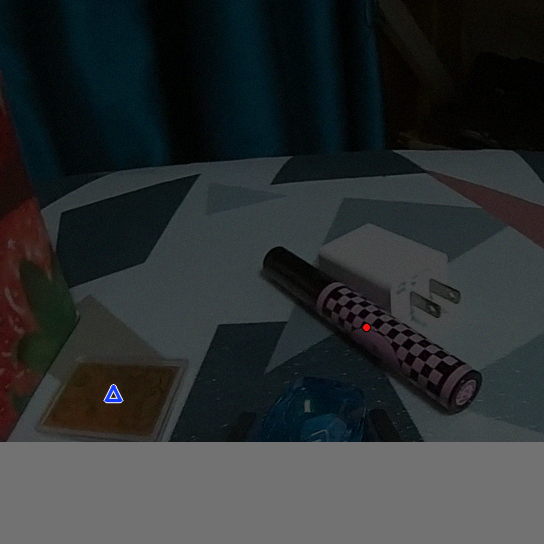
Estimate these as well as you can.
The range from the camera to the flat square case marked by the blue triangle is 202 millimetres.
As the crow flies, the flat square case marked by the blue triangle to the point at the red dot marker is 107 millimetres.
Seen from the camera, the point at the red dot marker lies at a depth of 200 millimetres.
